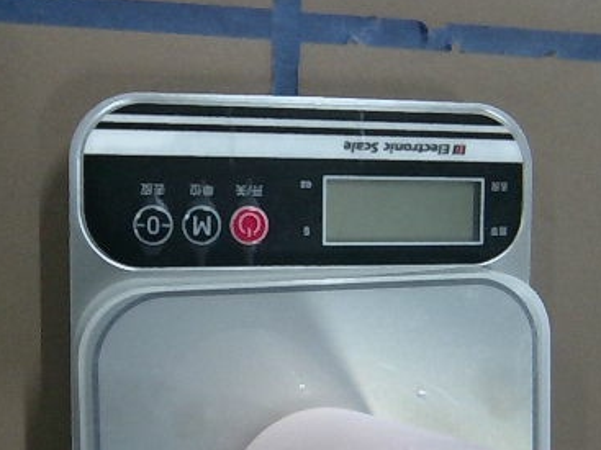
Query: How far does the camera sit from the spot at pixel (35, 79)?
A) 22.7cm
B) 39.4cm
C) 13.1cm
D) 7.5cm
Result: A) 22.7cm
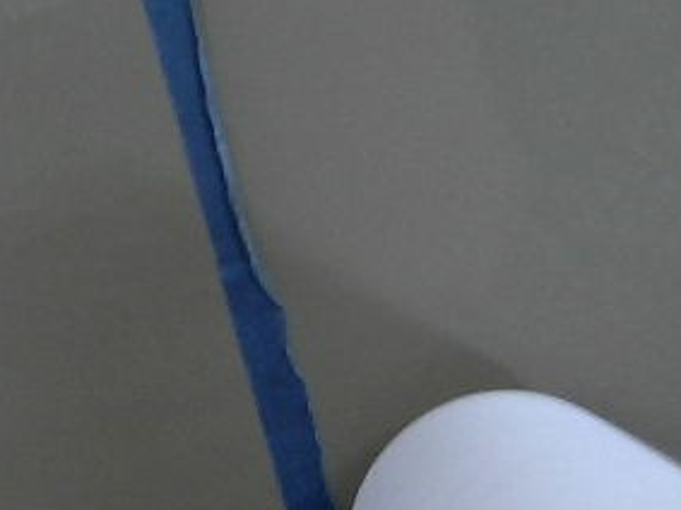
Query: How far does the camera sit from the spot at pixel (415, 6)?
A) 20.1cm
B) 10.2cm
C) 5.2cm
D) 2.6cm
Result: A) 20.1cm
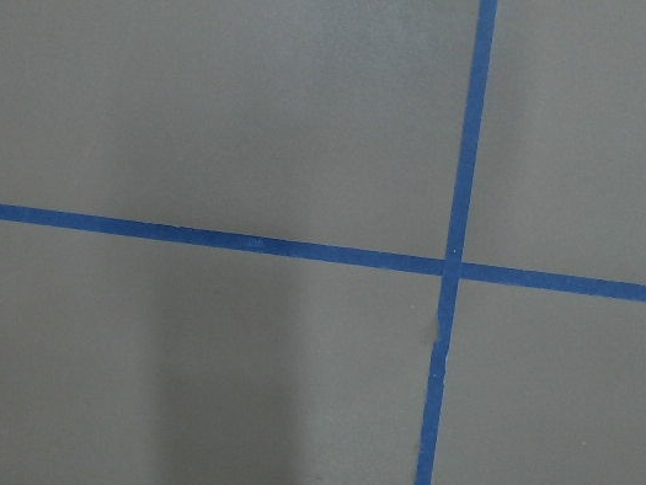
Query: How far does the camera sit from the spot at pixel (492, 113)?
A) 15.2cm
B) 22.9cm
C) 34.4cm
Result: C) 34.4cm
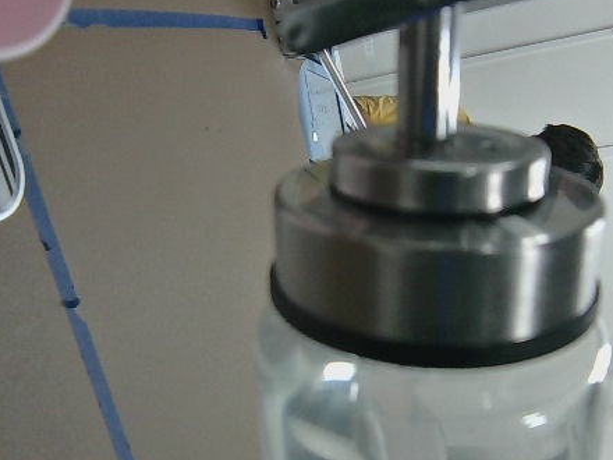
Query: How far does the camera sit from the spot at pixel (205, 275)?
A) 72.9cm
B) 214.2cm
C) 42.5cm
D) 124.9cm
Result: C) 42.5cm
